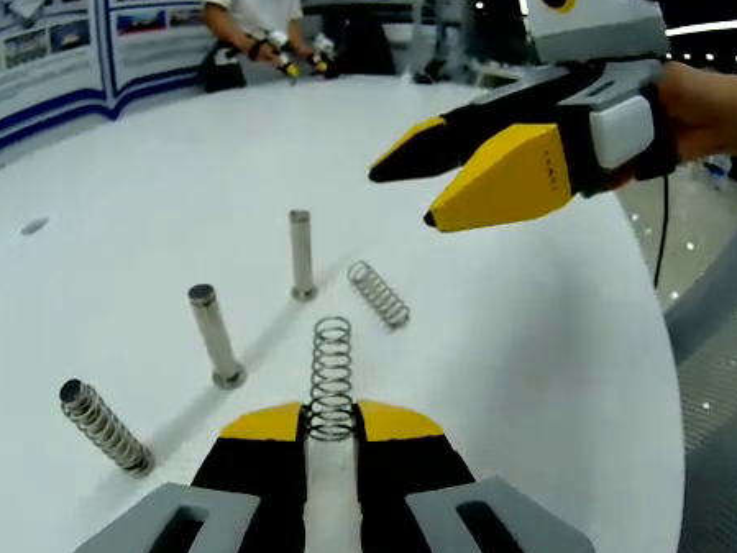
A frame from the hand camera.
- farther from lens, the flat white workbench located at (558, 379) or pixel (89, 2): pixel (89, 2)
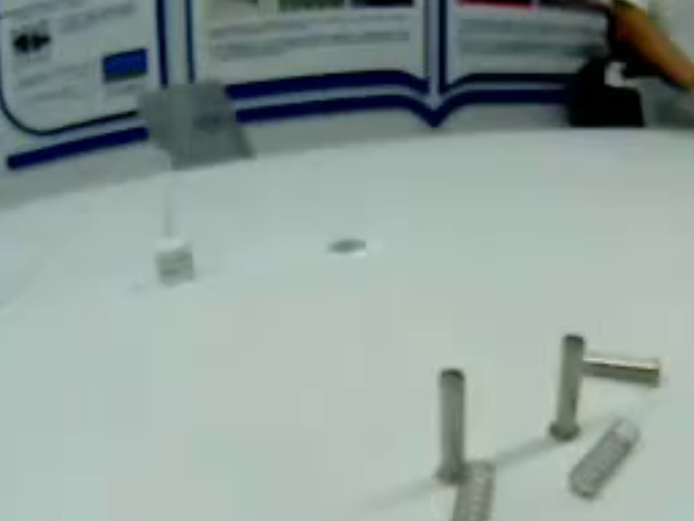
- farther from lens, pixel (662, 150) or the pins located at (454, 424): pixel (662, 150)
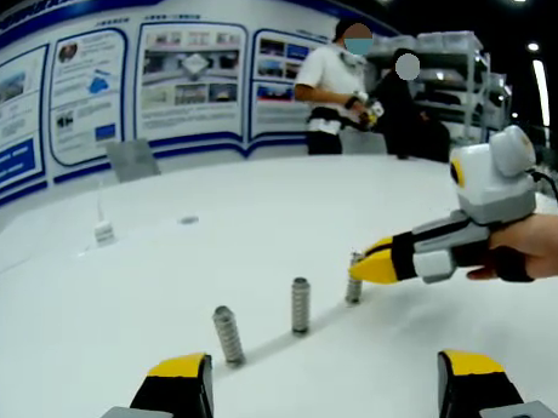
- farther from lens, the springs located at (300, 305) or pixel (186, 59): pixel (186, 59)
